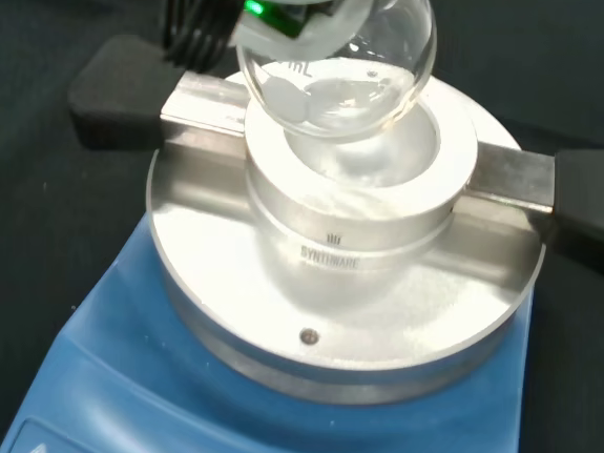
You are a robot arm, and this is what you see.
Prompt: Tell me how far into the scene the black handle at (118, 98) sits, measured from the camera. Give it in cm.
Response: 21 centimetres

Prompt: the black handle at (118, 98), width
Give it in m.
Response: 0.03 metres

